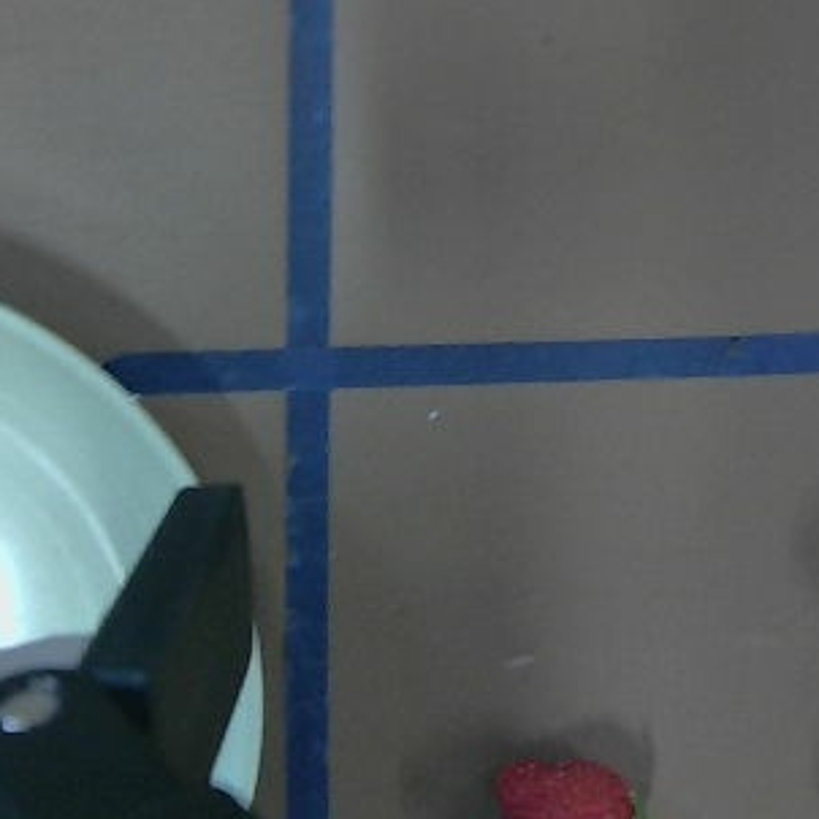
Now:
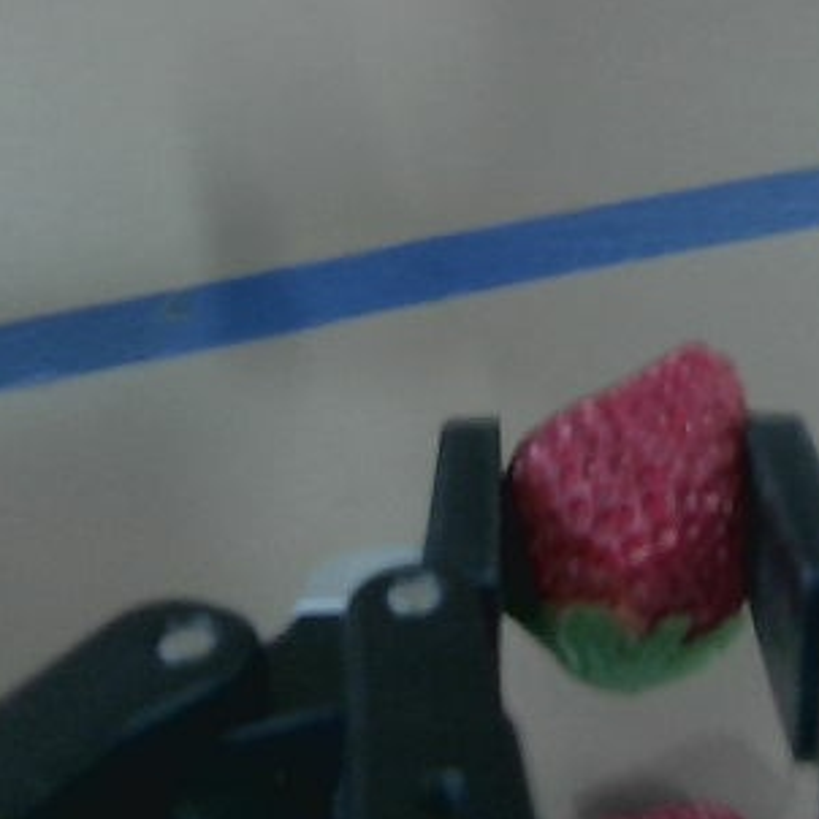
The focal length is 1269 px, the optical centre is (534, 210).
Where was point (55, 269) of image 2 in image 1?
[681, 311]
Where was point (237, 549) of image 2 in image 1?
[740, 503]
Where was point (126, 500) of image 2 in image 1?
[685, 459]
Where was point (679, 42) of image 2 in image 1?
out of view
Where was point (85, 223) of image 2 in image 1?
[703, 287]
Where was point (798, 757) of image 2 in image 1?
on the gripper
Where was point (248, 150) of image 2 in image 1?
[800, 259]
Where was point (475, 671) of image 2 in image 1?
on the gripper
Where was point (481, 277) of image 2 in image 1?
out of view
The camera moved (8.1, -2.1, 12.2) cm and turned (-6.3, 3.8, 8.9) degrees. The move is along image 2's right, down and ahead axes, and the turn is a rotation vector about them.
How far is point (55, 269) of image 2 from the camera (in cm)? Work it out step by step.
In image 1: (681, 311)
Lens distortion: small
With the camera's turn undone = (681, 311) rotated by (6.3, -3.8, -8.9) degrees = (599, 154)
Disparity in x = 599 − 55 = 544 px
Pixels from centre = 599 − 534 = 65 px
Depth = (focal length × move right − pixels from centre × move ahead) ÷ disparity = (1269 × 8.1 − 65 × 12.2) ÷ 544 = (10278.9 − 793) ÷ 544 = 9485.9 ÷ 544 = 17.4 cm
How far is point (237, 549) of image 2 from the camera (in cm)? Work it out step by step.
In image 1: (740, 503)
Lens distortion: small
With the camera's turn undone = (740, 503) rotated by (6.3, -3.8, -8.9) degrees = (683, 330)
Disparity in x = 683 − 237 = 446 px
Pixels from centre = 683 − 534 = 149 px
Depth = (focal length × move right − pixels from centre × move ahead) ÷ disparity = (1269 × 8.1 − 149 × 12.2) ÷ 446 = (10278.9 − 1817.8) ÷ 446 = 8461.1 ÷ 446 = 19.0 cm
